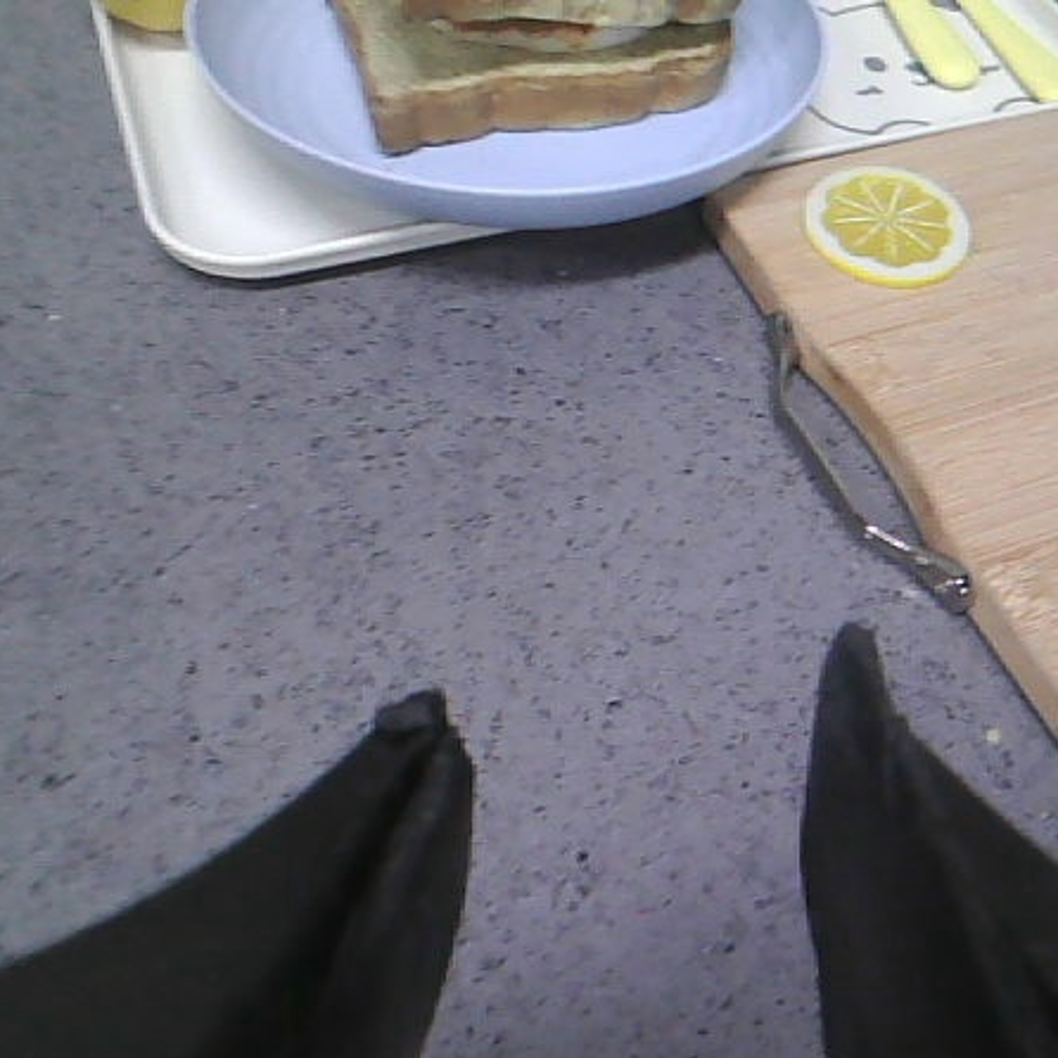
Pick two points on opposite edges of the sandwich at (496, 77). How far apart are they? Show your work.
True size ≈ 12.9 cm
Opposite edges: (361, 77), (724, 77)
Size in the image = 724 - 361 = 363 px
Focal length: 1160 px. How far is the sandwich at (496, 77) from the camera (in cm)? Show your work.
Distance from the camera = focal length * true size / size in the image = 1160 * 12.9 / 363 = 41.2 cm
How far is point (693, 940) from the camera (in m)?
0.27
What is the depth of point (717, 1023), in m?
0.26
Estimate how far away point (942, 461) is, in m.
0.34
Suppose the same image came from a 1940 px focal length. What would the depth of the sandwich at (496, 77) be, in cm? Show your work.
Distance from the camera = focal length * true size / size in the image = 1940 * 12.9 / 363 = 68.9 cm
